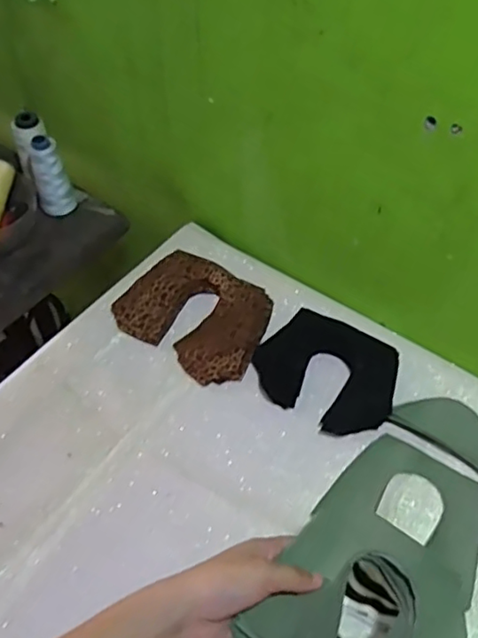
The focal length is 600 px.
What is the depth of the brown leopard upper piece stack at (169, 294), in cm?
72.8
